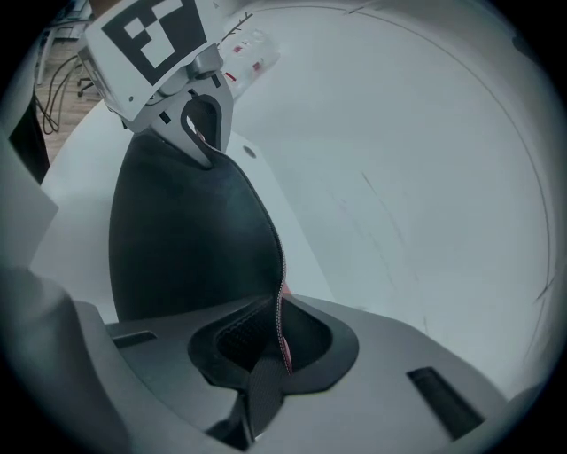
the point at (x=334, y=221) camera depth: 55cm
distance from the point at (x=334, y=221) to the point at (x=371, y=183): 22cm
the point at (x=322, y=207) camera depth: 57cm
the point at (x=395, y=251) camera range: 43cm
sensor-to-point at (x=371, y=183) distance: 47cm
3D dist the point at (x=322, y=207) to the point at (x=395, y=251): 35cm
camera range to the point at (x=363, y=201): 49cm
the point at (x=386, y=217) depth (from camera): 45cm
